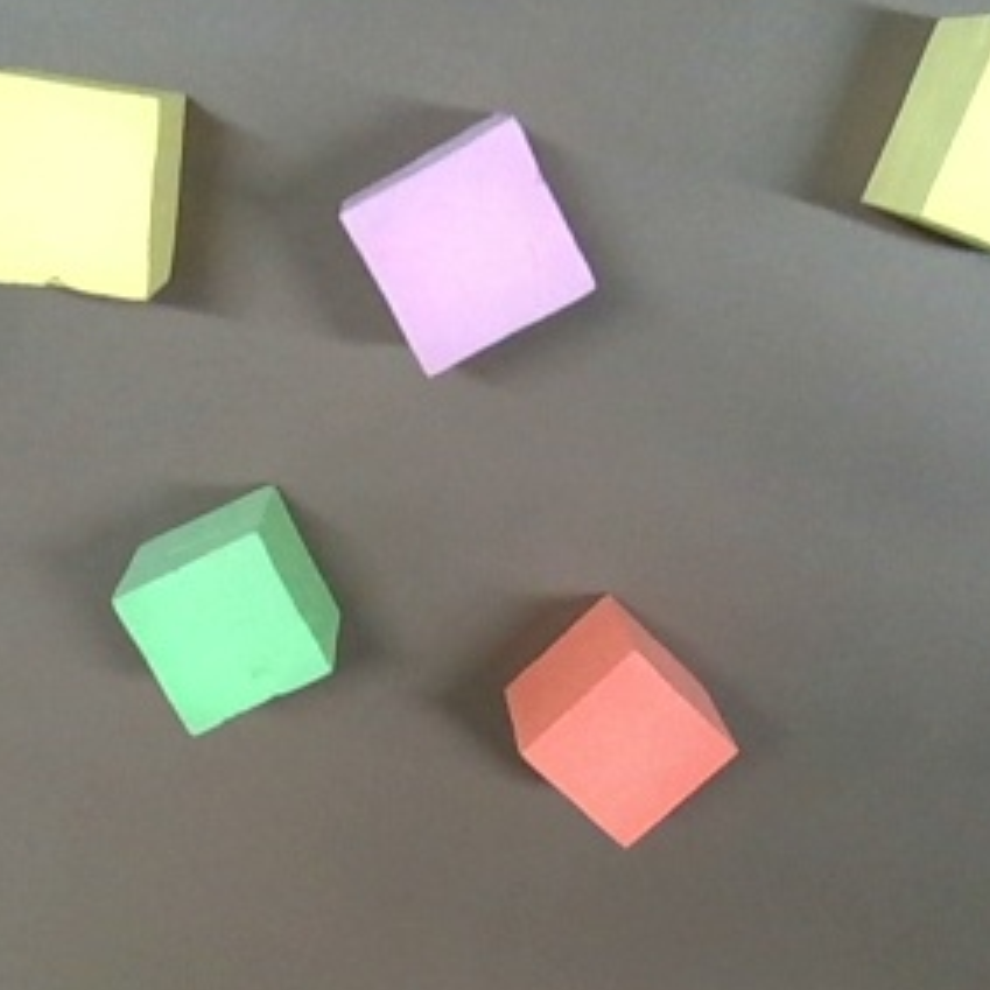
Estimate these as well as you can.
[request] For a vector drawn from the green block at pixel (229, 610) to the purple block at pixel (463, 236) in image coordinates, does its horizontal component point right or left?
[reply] Right.
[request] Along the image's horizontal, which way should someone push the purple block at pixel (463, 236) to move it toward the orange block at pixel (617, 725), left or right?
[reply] Right.
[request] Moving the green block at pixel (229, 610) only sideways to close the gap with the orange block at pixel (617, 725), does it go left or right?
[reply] Right.
